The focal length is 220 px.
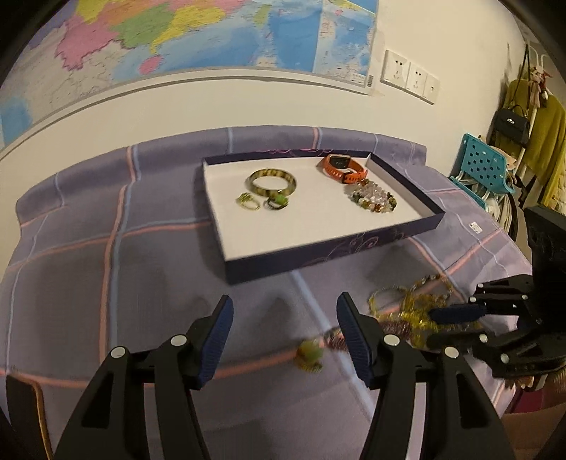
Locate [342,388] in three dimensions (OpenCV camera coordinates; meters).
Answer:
(0.040, 0.097, 0.120)

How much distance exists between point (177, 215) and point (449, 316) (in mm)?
291

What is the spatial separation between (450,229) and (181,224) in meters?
0.38

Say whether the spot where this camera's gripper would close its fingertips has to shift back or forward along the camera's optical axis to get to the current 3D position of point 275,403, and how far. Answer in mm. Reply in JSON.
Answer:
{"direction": "back", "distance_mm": 21}

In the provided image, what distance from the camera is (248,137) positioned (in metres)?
0.34

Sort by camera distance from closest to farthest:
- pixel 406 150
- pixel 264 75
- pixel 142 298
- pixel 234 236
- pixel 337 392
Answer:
pixel 337 392
pixel 142 298
pixel 234 236
pixel 264 75
pixel 406 150

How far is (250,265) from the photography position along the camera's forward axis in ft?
0.53

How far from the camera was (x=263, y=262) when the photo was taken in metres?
0.16

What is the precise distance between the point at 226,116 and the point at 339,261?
301mm

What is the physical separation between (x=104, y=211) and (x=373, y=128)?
559 mm

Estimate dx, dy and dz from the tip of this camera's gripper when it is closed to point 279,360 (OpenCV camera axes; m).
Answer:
(-0.002, 0.043, 0.001)

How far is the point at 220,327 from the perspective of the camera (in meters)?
0.09

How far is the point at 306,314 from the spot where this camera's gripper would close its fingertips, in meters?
0.04

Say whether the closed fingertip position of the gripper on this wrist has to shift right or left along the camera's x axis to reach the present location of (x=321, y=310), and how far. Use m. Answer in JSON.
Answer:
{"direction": "right", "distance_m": 0.030}

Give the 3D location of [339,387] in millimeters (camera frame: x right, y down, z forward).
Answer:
(38, 97, 120)

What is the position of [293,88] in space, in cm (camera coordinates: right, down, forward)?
(1.7, -28.2, 31.9)

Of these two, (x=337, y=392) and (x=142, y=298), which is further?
(x=142, y=298)

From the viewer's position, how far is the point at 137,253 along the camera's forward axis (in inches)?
6.87

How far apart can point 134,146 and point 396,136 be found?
602 mm

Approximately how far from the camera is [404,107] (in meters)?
0.42

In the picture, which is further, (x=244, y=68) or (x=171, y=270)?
(x=244, y=68)

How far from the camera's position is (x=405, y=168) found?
1.331ft

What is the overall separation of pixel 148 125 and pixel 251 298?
0.33 metres

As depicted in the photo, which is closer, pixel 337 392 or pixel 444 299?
pixel 337 392

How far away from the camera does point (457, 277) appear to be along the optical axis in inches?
7.95

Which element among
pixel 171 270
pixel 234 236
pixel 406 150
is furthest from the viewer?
pixel 406 150

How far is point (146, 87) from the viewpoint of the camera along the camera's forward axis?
0.719 ft
